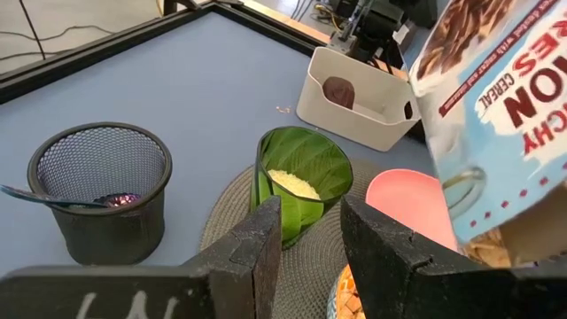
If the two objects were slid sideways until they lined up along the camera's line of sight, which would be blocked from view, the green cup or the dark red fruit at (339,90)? the dark red fruit
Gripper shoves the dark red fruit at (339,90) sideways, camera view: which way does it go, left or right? right
